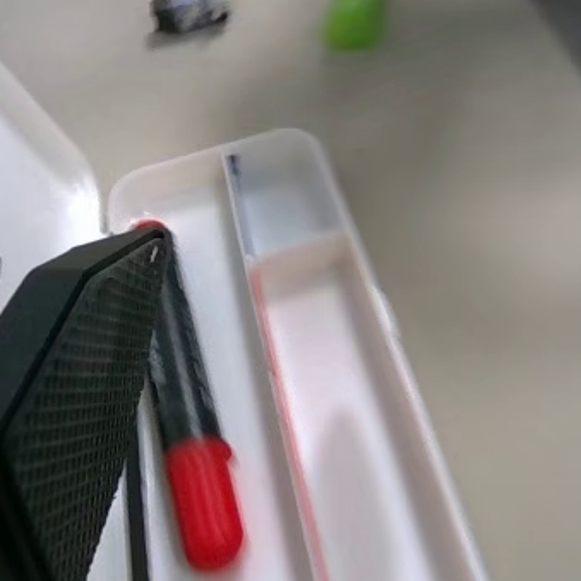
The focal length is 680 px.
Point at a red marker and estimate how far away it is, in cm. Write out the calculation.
Pixel: (197, 451)
Opposite edges: (156, 409), (210, 397)
Span in the image = √((210 - 156)² + (409 - 397)²) = 55 px
True span ≈ 1.5 cm
Distance from the camera = focal length · true span / span in the image = 680 · 1.5 / 55 = 18.5 cm
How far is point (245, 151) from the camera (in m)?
0.27
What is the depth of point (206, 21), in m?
0.35
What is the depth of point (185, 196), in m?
0.27
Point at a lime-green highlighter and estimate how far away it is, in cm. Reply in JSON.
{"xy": [357, 12], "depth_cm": 32.7}
